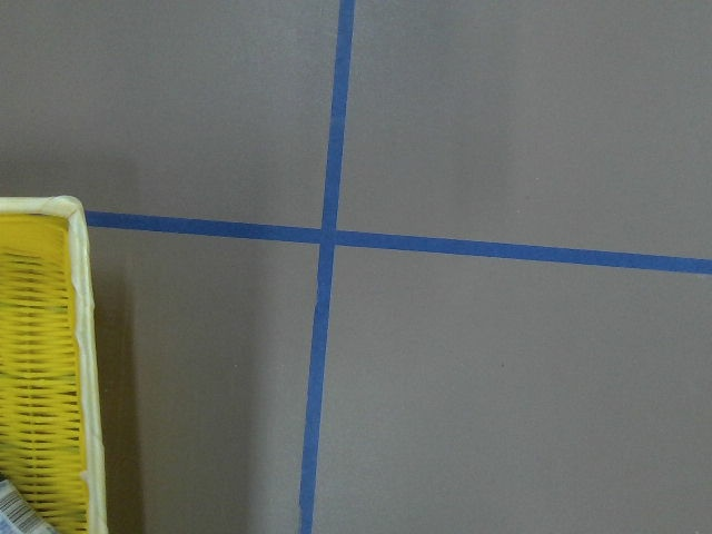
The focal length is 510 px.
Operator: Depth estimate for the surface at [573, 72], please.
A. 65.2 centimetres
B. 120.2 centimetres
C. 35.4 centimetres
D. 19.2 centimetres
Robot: C. 35.4 centimetres
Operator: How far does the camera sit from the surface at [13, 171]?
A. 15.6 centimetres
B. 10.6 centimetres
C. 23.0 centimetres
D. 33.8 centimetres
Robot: D. 33.8 centimetres
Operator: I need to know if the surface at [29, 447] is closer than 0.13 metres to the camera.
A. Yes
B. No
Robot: B. No
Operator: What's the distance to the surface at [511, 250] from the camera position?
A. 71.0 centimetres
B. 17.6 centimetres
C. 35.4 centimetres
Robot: C. 35.4 centimetres
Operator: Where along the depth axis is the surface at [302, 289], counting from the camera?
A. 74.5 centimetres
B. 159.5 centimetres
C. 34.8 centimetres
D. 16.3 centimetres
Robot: C. 34.8 centimetres
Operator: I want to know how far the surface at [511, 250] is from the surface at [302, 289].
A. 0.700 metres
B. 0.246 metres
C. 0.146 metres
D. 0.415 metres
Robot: C. 0.146 metres
